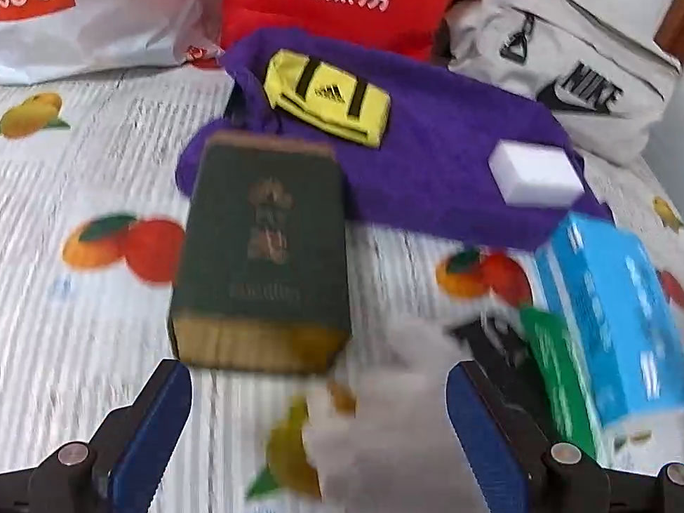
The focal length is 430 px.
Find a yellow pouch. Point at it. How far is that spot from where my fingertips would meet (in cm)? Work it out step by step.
Where the fingertips would meet: at (317, 366), depth ≈ 13.1 cm
Yellow pouch: at (316, 91), depth ≈ 34.6 cm
Forward = object depth - fingertip depth = 34.6 - 13.1 = 21.5 cm
Right of the fingertips ≈ -0.1 cm
Down from the fingertips ≈ -17.2 cm
Total distance = √(forward² + right² + down²) = √(21.5² + (-0.1)² + (-17.2)²) = 27.5 cm
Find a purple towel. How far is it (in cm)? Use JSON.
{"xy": [437, 142], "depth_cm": 37.6}
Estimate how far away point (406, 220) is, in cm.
29.5
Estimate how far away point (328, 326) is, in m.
0.179
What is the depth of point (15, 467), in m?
0.157
